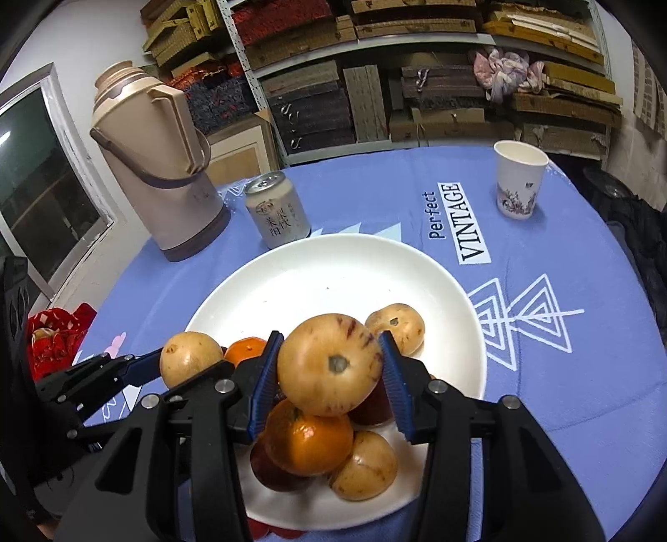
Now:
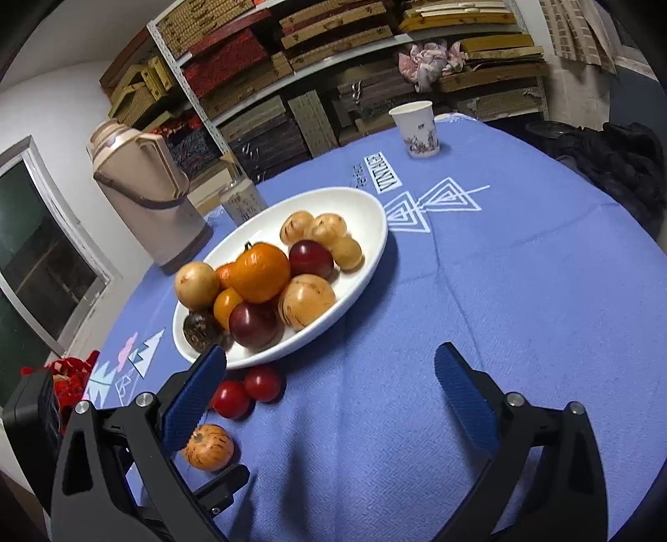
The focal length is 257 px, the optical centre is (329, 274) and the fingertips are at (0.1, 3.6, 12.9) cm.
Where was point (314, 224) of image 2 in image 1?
[384, 324]
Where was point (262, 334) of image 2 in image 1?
[291, 481]
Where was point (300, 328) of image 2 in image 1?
[347, 501]
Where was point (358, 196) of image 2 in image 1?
[446, 281]
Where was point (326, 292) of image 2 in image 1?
[391, 472]
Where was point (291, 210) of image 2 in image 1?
[343, 254]
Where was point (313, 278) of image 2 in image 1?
[380, 455]
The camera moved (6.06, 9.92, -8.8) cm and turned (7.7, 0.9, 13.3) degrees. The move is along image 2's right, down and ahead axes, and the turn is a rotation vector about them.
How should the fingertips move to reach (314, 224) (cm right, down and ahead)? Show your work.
Match in image 1: (384, 324)
Lens distortion: small
With the camera's turn undone = (384, 324) rotated by (-7.7, -0.9, -13.3) degrees = (396, 346)
Shift in y = 346 - 224 = 122 px
Pixels from centre = 346 - 274 = 72 px
Depth = (focal length * move down - pixels from centre * move ahead) / shift = (257 * 9.92 - 72 * (-8.8)) / 122 = (2549.44 - (-633.6)) / 122 = 3183.04 / 122 = 26.1 cm
Right of the camera = (x - centre x) * depth / focal length = (314 - 329) * 26.1 / 257 = -1.5 cm
Down from the camera = (y - centre y) * depth / focal length = (224 - 274) * 26.1 / 257 = -5.1 cm
Offset = (right, down, depth) - fingertips = (-1.5, -5.1, 26.1) - (0.1, 3.6, 12.9) = (-1.6, -8.7, 13.2) cm
Would the fingertips close on that exact spot? no
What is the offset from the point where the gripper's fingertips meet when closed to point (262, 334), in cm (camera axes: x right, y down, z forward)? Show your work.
Match in image 1: (291, 481)
Lens distortion: too large to triangulate
Depth: about 18.6 cm
Right of the camera: about -5.1 cm
Down from the camera: about 4.5 cm
Offset = (right, down, depth) - fingertips = (-5.1, 4.5, 18.6) - (0.1, 3.6, 12.9) = (-5.2, 0.9, 5.7) cm
Would the fingertips close on that exact spot? no
